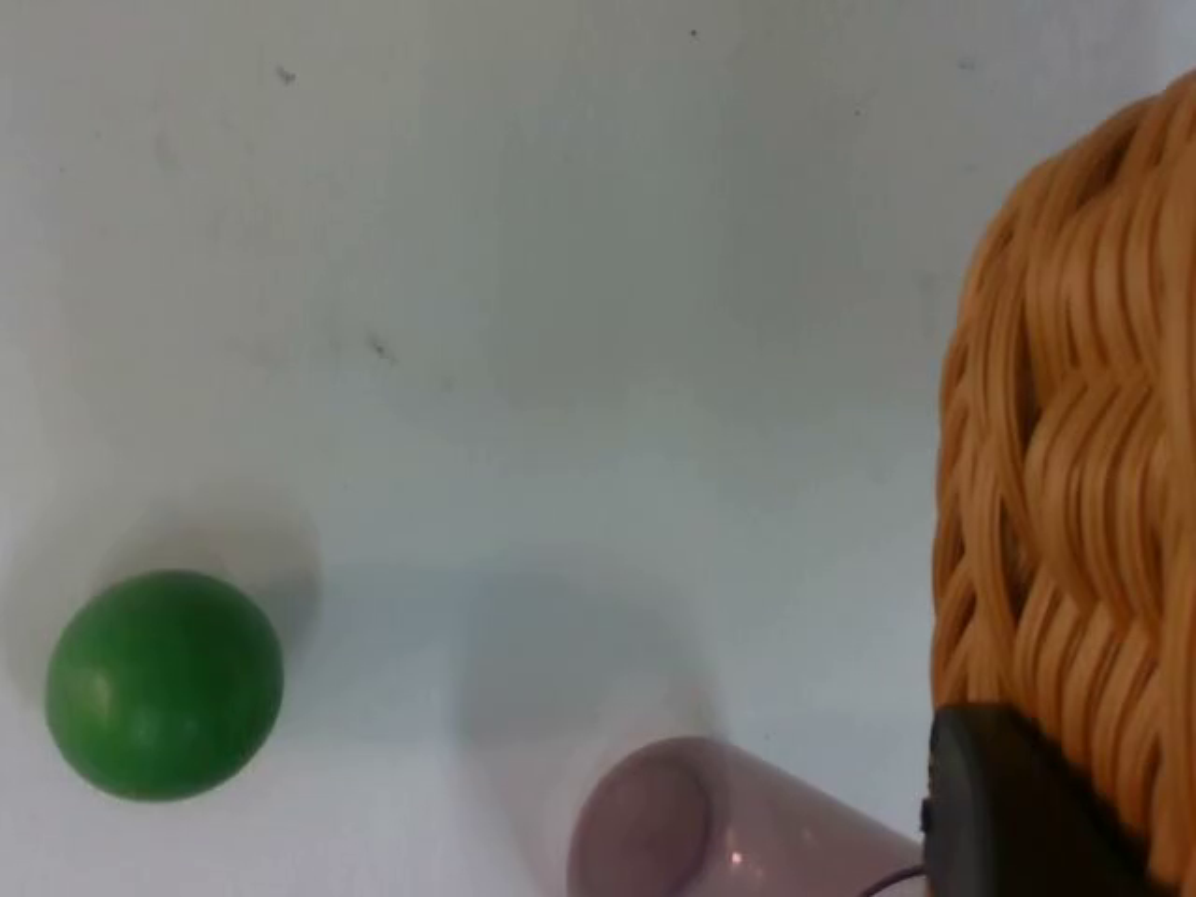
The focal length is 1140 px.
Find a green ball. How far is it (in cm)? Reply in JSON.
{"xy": [165, 686], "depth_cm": 20.7}
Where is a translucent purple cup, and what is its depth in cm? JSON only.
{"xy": [720, 823], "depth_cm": 27.9}
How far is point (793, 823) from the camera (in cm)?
27.1
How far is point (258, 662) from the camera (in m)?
0.219
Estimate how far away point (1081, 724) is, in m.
0.114
